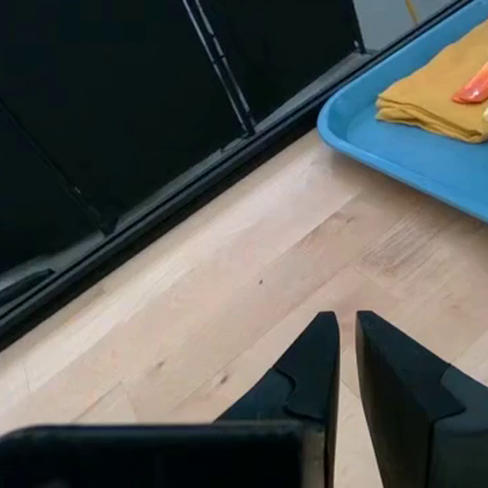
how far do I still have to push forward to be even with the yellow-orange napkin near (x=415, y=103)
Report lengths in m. 0.289 m
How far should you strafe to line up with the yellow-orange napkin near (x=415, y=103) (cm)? 8.5 cm right
